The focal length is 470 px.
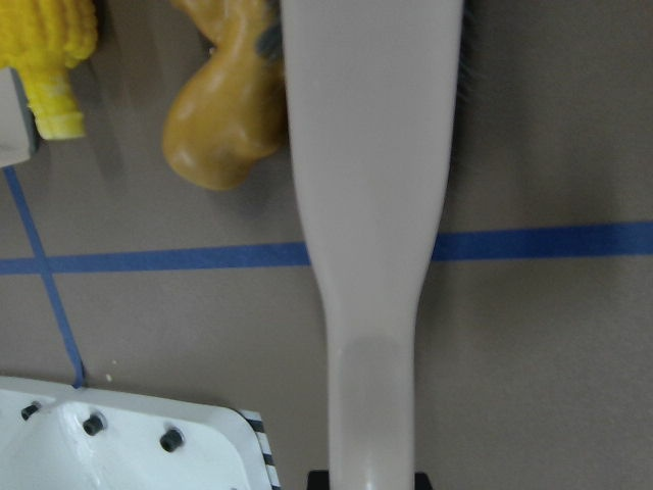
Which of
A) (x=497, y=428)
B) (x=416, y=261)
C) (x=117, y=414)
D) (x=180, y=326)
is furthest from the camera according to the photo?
(x=117, y=414)

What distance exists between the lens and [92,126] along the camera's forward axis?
218 mm

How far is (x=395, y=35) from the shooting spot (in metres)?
0.11

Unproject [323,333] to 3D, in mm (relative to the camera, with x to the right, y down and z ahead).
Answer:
(-2, 38, 198)

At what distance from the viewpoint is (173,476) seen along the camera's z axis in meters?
0.25

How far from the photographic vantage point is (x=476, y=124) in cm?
14.4

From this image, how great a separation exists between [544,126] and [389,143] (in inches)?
2.16

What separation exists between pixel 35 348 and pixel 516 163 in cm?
30.6

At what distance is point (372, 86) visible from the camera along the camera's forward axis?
11.0 centimetres

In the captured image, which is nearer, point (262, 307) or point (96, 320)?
point (262, 307)

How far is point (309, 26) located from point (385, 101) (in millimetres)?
25

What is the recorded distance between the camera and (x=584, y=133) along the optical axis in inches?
5.24

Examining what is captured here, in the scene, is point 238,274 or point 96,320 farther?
point 96,320

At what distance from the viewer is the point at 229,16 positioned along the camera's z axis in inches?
5.45

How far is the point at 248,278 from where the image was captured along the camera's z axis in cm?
20.6

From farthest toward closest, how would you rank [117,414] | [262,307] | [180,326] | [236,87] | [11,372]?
[11,372]
[117,414]
[180,326]
[262,307]
[236,87]

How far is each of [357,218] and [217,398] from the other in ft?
0.53

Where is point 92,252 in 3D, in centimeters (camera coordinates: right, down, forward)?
(-12.3, 0.5, 24.7)

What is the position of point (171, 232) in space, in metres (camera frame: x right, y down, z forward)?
(-0.072, -0.005, 0.218)

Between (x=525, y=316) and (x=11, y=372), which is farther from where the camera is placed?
(x=11, y=372)

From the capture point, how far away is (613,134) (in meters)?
0.13

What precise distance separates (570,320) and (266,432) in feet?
0.49

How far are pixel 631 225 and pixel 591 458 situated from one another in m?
0.09
